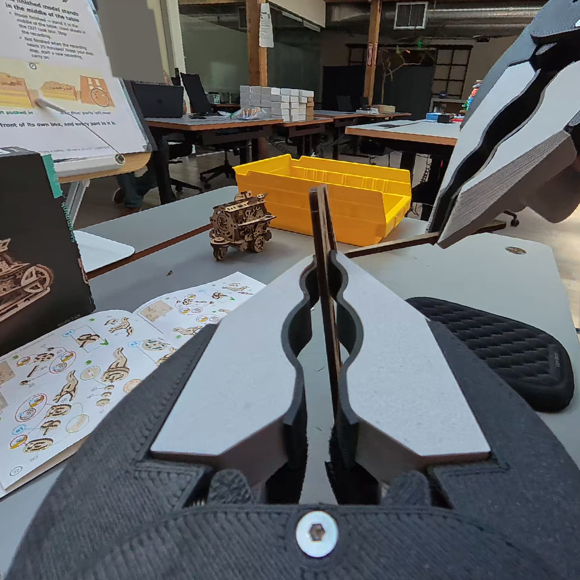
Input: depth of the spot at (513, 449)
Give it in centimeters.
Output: 6 centimeters.
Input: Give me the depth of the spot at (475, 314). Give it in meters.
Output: 0.39 meters.
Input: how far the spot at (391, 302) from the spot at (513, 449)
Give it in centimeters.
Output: 5 centimeters.
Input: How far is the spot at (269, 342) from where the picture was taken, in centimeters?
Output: 9 centimeters.
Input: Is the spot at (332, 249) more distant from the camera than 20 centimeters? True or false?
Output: False.
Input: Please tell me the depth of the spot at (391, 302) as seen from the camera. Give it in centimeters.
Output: 10 centimeters.
